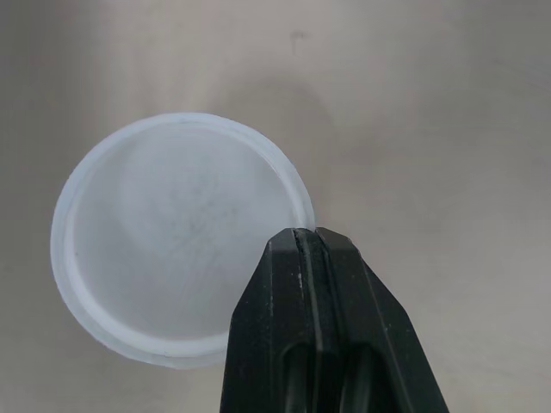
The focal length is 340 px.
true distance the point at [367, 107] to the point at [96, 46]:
10 centimeters
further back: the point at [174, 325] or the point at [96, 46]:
the point at [96, 46]
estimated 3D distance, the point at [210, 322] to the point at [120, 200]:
5 centimeters
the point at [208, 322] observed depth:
10 centimeters
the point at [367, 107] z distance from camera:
12 centimeters
